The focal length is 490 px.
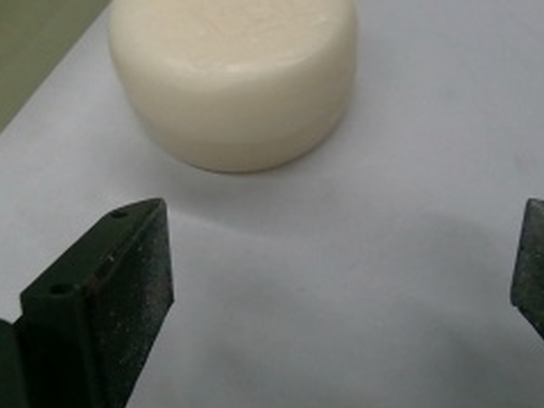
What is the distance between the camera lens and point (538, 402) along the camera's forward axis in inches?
4.15

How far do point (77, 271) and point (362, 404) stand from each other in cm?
7.1

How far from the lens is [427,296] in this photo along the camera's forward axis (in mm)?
120

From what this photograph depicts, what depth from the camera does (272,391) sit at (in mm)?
110

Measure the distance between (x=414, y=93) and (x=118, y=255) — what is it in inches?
4.48

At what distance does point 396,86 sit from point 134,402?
0.385 ft

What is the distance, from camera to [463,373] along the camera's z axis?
0.110 meters

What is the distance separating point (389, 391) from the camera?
10.9cm

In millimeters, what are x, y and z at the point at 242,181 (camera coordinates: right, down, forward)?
(-8, -6, 140)

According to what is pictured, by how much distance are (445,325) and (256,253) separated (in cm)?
5.0

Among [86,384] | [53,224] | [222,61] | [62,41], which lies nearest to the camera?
[86,384]

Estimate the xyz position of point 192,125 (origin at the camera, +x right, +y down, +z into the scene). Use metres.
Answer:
(-0.019, -0.019, 0.119)

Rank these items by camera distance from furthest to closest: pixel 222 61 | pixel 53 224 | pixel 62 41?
pixel 62 41
pixel 53 224
pixel 222 61

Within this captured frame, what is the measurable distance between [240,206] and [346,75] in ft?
0.147

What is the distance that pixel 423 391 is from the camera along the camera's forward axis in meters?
0.108

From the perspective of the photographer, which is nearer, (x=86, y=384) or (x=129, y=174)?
(x=86, y=384)

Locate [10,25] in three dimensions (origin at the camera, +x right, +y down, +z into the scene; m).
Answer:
(-0.076, -0.052, 0.147)

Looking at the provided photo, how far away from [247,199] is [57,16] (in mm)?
89

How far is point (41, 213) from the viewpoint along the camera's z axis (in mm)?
138

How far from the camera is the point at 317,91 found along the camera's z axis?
11.8cm

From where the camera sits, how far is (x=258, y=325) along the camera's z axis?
0.118 m

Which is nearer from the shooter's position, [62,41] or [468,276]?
[468,276]

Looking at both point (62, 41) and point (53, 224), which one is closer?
point (53, 224)
